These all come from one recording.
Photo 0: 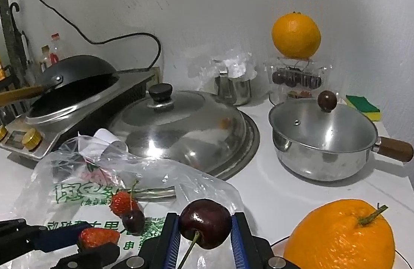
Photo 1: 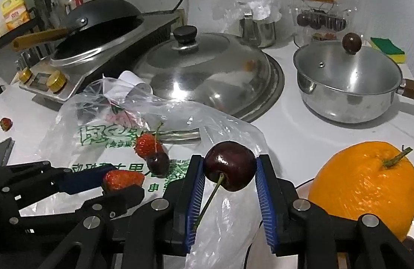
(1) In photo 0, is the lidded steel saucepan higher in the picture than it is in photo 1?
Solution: No.
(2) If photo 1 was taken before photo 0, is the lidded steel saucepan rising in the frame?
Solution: No.
